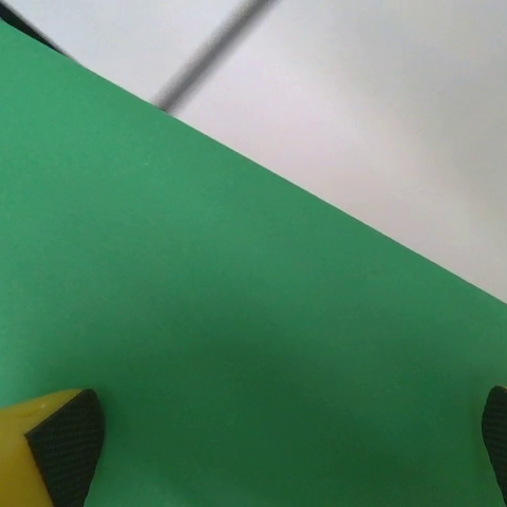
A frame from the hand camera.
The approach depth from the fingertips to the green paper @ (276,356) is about 7 millimetres.
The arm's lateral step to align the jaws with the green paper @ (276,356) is 4 millimetres left.
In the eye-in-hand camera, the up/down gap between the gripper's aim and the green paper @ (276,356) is 10 millimetres up.
